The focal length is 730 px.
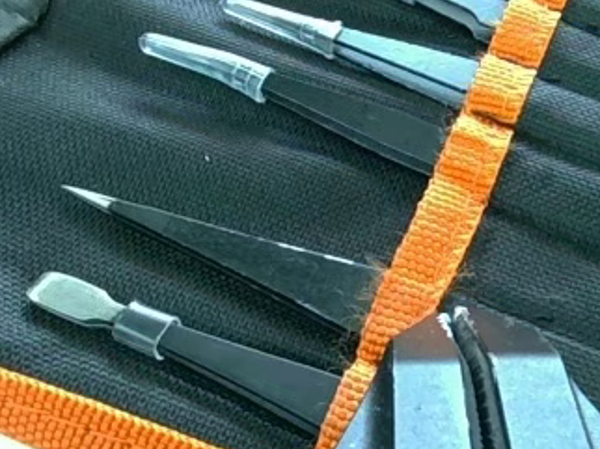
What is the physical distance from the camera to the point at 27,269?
11.8cm

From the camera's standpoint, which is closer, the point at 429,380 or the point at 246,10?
the point at 429,380

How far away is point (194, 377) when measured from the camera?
10.7 cm

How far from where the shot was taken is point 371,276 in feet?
0.373

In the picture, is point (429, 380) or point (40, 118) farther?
point (40, 118)

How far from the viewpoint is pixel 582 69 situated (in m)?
0.135

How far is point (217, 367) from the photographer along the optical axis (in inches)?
4.18

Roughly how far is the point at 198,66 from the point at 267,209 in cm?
3.4

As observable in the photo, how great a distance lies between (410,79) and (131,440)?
0.255 ft

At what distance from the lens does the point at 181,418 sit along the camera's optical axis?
0.341 ft

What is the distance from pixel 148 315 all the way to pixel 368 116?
5.0 centimetres

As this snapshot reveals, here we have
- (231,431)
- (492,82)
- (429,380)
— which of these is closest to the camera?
(429,380)

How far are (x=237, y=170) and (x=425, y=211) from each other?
0.032 meters

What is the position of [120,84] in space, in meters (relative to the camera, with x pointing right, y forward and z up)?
(-0.032, 0.140, 0.025)

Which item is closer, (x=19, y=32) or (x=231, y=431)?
(x=231, y=431)

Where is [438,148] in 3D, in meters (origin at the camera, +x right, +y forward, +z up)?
(0.023, 0.124, 0.013)

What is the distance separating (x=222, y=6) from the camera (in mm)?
147

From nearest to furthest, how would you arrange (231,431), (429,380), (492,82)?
(429,380) < (231,431) < (492,82)

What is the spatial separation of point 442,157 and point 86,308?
6.1cm

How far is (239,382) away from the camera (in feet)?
0.344

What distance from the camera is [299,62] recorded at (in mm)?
139

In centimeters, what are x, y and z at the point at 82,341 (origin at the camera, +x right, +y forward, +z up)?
(-3.2, 11.1, -1.8)
